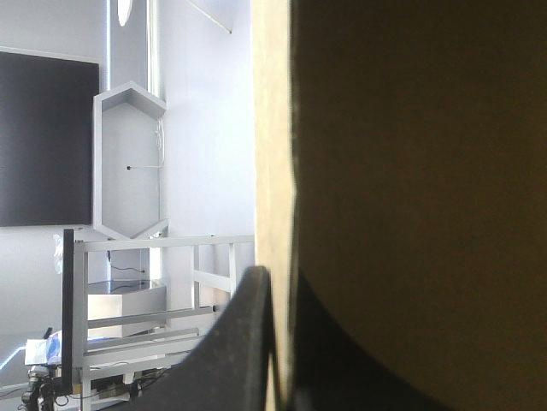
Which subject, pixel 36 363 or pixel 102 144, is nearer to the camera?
pixel 36 363

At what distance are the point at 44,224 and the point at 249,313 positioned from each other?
5194 mm

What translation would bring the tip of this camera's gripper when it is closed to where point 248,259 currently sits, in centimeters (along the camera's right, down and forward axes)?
(-15.1, 47.8, 276.4)

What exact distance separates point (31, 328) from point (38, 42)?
10.161 feet

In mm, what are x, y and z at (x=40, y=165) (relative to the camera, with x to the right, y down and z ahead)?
(-2515, -205, 4677)

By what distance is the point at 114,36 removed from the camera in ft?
16.745

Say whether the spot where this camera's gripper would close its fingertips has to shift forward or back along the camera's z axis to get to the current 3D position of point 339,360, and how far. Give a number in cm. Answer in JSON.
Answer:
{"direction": "back", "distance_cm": 4.8}

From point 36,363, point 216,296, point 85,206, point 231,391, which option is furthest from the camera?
point 85,206

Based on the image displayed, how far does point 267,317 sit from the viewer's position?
0.094 m

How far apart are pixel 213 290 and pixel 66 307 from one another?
4.771 feet

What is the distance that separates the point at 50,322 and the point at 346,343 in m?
5.214

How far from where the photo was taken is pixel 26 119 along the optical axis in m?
4.644

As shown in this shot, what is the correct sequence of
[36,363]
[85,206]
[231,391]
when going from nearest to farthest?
[231,391], [36,363], [85,206]

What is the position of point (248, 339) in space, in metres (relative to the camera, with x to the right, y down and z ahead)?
(-0.004, 0.029, 0.079)

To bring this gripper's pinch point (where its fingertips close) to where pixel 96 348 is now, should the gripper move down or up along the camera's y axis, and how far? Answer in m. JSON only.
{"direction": "down", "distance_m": 0.975}

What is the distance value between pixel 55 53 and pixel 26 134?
992 mm

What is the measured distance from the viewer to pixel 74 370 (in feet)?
7.623

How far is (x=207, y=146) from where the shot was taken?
3.615 m

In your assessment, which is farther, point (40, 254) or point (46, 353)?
point (40, 254)

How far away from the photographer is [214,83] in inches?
134.41

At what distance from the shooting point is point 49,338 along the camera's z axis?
2.368 meters

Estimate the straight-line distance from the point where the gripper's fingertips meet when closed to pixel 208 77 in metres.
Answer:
3.581

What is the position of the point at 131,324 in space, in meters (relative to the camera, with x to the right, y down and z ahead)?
(-1.095, 1.101, 3.357)

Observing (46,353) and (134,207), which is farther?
(134,207)

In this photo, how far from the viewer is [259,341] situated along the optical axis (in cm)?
8.0

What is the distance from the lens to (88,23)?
16.422 feet

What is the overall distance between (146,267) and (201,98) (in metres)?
2.554
